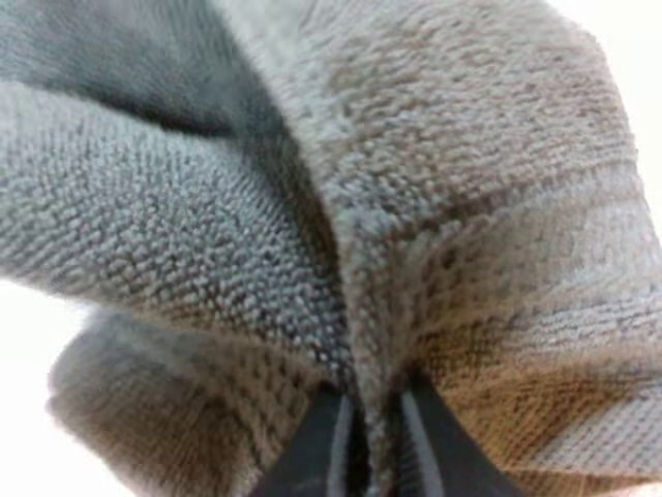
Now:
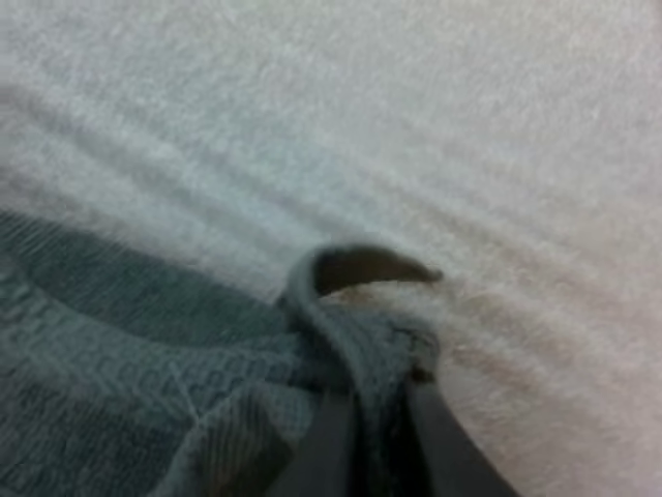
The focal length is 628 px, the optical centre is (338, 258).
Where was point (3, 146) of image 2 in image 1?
out of view
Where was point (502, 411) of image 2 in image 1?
out of view
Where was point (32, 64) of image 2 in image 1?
out of view
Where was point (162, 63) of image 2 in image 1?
out of view
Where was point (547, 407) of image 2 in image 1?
out of view
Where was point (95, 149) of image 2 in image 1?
out of view
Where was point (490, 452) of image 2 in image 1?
out of view
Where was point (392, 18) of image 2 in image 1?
out of view
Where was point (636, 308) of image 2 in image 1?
out of view
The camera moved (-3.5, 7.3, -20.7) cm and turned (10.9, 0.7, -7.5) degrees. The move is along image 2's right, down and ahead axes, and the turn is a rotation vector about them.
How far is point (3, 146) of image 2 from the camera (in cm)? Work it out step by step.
Same point in image 1: out of view, so can't triangulate
Estimated depth ≈ 39.7 cm
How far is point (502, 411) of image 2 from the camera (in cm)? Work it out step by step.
Same point in image 1: out of view, so can't triangulate
Estimated depth ≈ 39.7 cm
